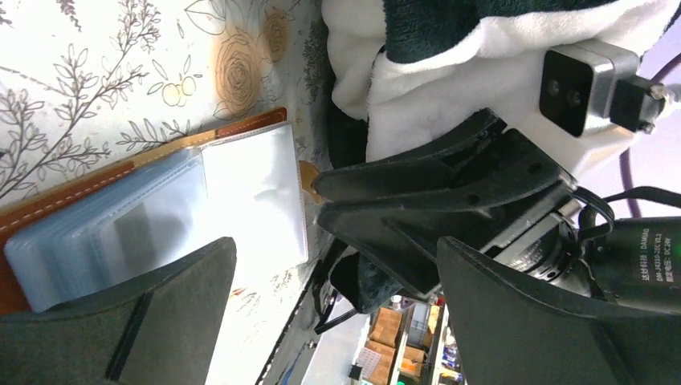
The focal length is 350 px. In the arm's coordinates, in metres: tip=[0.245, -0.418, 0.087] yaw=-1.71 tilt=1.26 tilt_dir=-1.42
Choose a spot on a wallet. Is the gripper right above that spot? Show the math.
Wallet: at (34, 208)
Spot straight below the gripper: (215, 211)
Offset right in the picture ≈ -0.058 m
Offset up in the picture ≈ 0.039 m
Picture right, in the arm's axes = (cos(yaw), sin(yaw)) = (cos(-1.71), sin(-1.71)) = (-0.139, -0.990)
Picture up, in the arm's axes = (-sin(yaw), cos(yaw)) = (0.990, -0.139)
Move = offset right × picture right + offset up × picture up = -0.058 × (-0.139, -0.990) + 0.039 × (0.990, -0.139) = (0.047, 0.052) m
Target = tip + move = (0.245, -0.418) + (0.047, 0.052) = (0.292, -0.366) m
Length of the move = √(0.047² + 0.052²) = 0.070 m
Lined up (within 0.02 m)? 0.070 ≥ 0.02, so no
